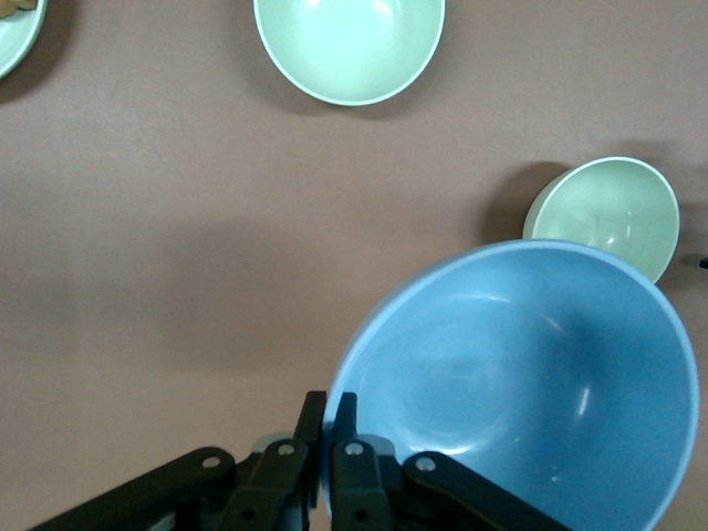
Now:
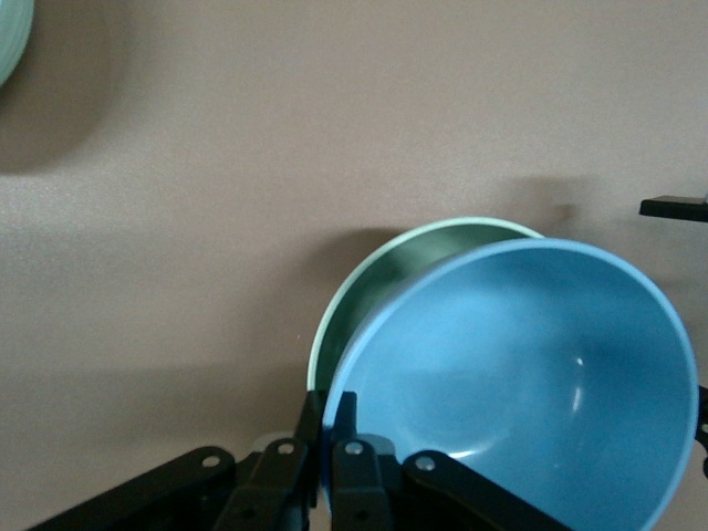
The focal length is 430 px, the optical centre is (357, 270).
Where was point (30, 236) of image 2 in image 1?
[380, 153]
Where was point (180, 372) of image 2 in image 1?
[441, 232]
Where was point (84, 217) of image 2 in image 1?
[407, 144]
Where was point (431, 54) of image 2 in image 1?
[597, 62]
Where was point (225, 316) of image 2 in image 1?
[467, 204]
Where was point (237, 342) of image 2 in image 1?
[471, 218]
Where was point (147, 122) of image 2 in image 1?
[444, 95]
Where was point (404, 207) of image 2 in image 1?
[568, 151]
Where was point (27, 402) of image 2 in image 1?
[367, 240]
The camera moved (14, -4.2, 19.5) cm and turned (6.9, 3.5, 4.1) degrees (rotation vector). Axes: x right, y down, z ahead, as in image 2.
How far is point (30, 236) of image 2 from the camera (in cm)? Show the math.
In image 1: (380, 153)
Lens distortion: small
Without the rotation = (380, 153) rotated by (-6.9, -3.5, -4.1) degrees = (347, 207)
Shift in x = 347 - 30 = 317 px
Pixels from centre = 347 - 357 = -10 px
Depth = (focal length × move right - pixels from centre × move ahead) / shift = (430 × 14 - (-10) × 19.5) / 317 = (6020 - (-195)) / 317 = 6215 / 317 = 19.6 cm
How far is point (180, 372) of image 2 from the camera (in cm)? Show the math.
In image 1: (441, 232)
Lens distortion: small
Without the rotation = (441, 232) rotated by (-6.9, -3.5, -4.1) degrees = (413, 279)
Shift in x = 413 - 180 = 233 px
Pixels from centre = 413 - 357 = 56 px
Depth = (focal length × move right - pixels from centre × move ahead) / shift = (430 × 14 - 56 × 19.5) / 233 = (6020 - 1092) / 233 = 4928 / 233 = 21.2 cm
